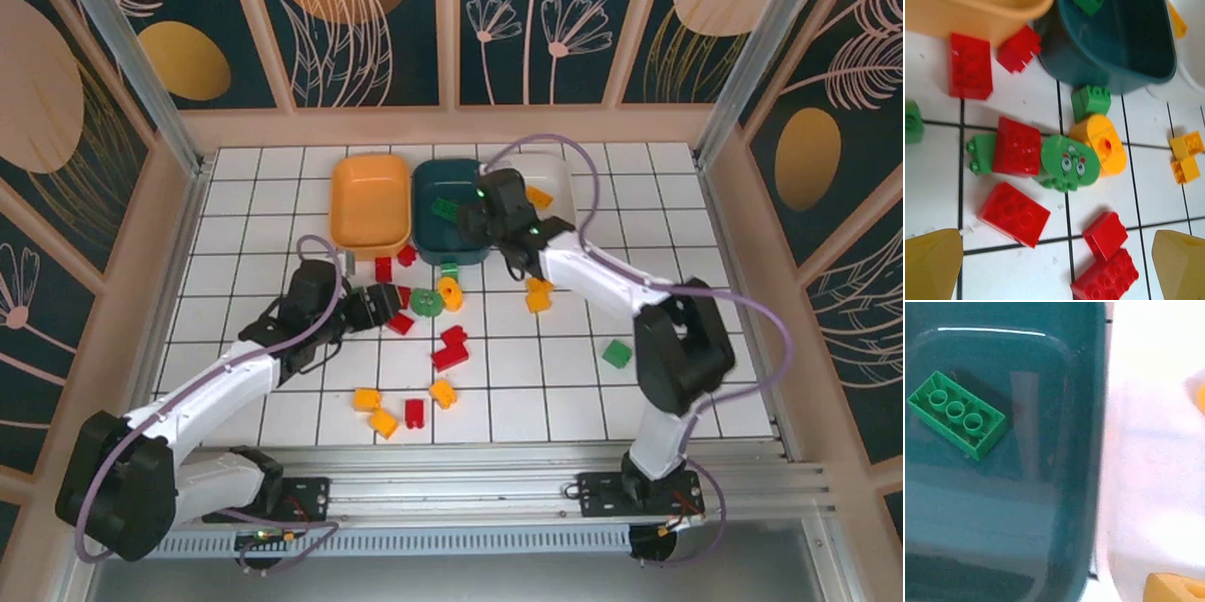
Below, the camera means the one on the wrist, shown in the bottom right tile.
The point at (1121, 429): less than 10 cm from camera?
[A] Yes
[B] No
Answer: [B]
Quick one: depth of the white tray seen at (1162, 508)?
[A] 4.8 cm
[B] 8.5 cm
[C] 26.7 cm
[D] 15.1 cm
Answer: [C]
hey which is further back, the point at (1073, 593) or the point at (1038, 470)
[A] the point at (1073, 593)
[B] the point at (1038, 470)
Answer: [B]
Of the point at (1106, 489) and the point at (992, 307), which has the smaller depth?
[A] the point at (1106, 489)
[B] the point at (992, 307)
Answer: [A]
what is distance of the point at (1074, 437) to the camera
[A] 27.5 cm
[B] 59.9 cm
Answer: [A]
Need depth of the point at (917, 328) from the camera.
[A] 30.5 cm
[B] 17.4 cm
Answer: [A]
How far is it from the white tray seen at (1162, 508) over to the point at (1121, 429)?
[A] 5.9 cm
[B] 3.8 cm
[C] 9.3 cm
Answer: [A]
